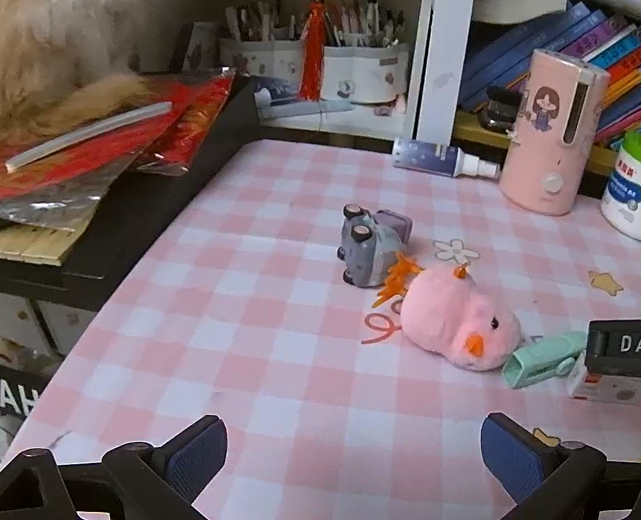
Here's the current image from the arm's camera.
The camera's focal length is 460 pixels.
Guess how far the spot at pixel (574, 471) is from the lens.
7.6 cm

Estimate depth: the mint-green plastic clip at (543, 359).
25.3 cm

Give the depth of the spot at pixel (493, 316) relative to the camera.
25.2 cm

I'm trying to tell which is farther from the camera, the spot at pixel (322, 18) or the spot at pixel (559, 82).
the spot at pixel (322, 18)

